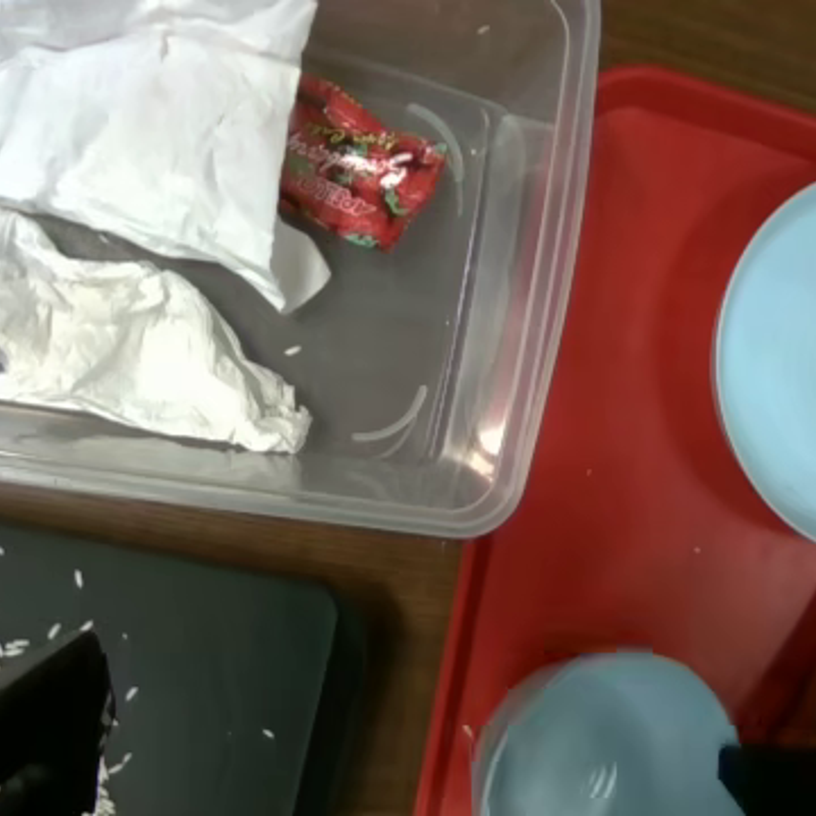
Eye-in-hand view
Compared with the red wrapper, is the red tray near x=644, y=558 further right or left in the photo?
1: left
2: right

2: right

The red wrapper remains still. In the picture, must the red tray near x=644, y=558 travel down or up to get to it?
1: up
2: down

1: up

